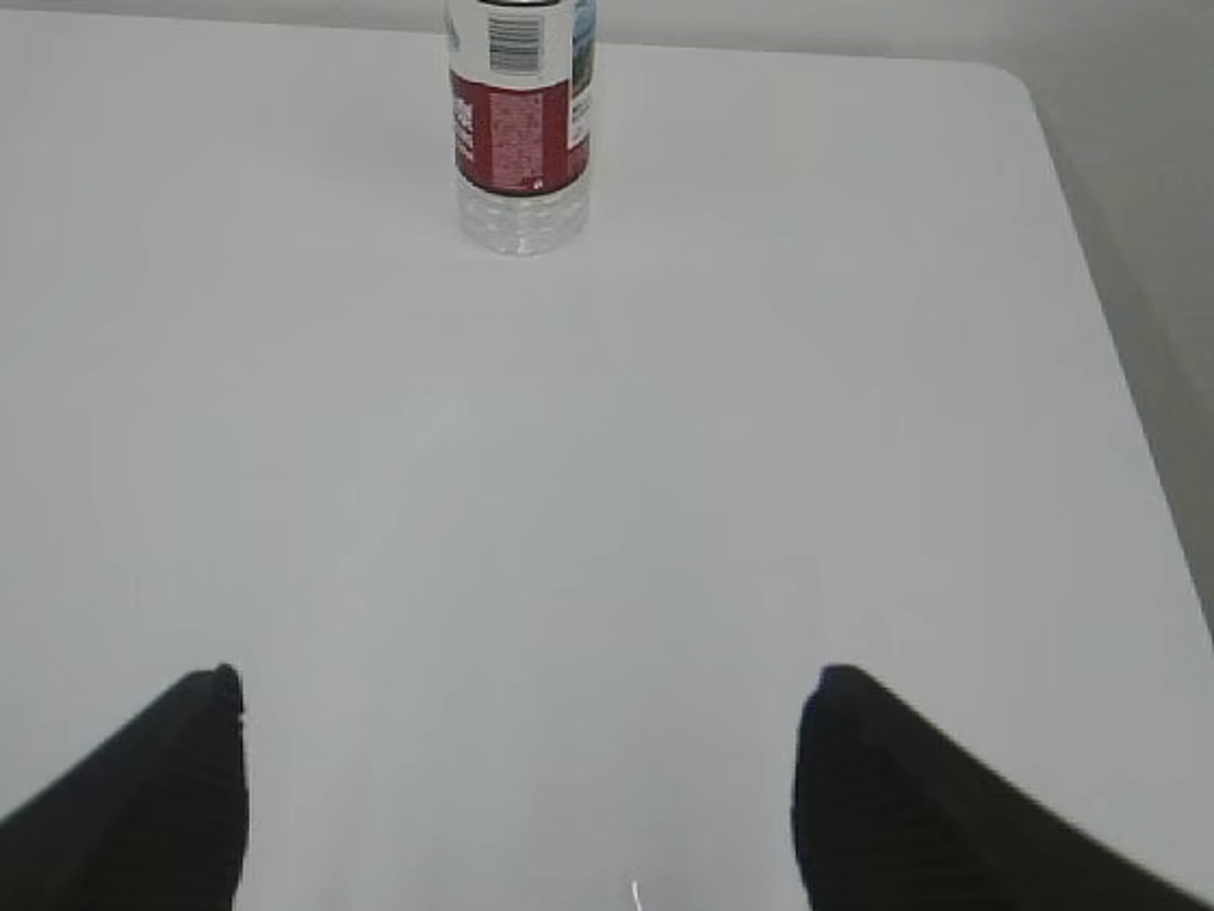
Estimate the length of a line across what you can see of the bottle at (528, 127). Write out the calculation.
Actual span: about 5.8 cm
Edges: (456, 127), (588, 127)
Span in pixels = 588 - 456 = 132 px
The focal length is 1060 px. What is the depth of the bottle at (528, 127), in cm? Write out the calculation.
Depth = focal length * actual span / span in pixels = 1060 * 5.8 / 132 = 46.6 cm
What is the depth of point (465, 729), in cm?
35.8
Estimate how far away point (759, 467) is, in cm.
42.7
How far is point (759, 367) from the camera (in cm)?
46.1
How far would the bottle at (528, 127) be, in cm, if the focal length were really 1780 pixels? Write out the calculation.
Depth = focal length * actual span / span in pixels = 1780 * 5.8 / 132 = 78.2 cm
